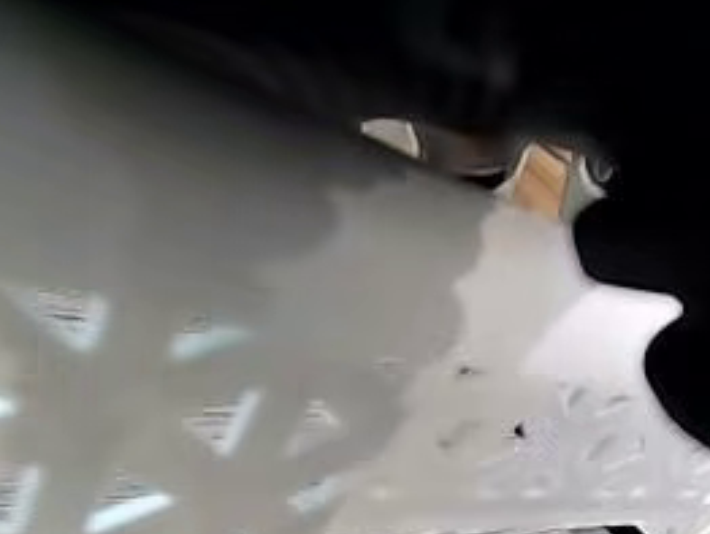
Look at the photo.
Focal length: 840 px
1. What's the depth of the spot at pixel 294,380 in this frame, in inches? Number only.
3.6
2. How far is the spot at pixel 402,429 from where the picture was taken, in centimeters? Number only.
10.5
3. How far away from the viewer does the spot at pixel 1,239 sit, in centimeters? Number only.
6.7
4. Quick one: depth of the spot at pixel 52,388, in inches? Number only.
2.8
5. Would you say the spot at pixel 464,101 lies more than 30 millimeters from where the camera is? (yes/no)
yes
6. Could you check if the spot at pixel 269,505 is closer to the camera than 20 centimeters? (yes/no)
yes
